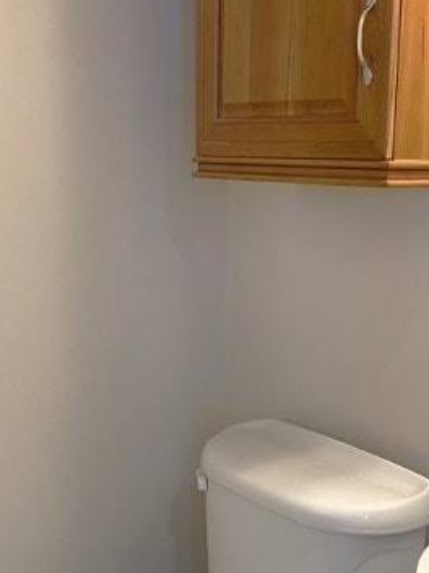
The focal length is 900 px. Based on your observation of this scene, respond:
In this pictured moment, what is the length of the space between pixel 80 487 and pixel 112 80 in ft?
2.68

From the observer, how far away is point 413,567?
1522mm

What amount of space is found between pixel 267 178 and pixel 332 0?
306mm

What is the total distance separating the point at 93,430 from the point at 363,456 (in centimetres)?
56

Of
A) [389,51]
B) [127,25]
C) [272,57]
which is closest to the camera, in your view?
[389,51]

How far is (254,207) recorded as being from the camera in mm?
1910

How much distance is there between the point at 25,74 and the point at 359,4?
0.64 metres

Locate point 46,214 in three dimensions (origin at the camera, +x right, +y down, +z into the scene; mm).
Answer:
(-318, -135, 1715)

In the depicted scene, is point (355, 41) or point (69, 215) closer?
point (355, 41)

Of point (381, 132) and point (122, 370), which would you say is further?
point (122, 370)

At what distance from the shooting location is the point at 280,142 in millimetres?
1492

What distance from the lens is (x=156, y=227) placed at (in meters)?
1.87

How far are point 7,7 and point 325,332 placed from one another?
2.74 feet

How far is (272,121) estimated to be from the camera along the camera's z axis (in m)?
1.51

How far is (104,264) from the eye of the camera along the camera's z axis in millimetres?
1803

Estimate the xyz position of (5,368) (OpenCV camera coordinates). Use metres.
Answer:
(-0.40, 0.16, 1.70)

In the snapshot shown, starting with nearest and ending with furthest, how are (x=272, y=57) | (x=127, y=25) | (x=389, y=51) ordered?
(x=389, y=51) < (x=272, y=57) < (x=127, y=25)

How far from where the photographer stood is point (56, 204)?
1.72 meters

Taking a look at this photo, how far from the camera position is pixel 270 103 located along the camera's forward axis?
1515 millimetres

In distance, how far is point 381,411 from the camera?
1661 mm

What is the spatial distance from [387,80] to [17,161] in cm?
72

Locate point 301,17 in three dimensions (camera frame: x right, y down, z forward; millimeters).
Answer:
(137, -420, 1435)

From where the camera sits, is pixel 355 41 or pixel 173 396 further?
pixel 173 396
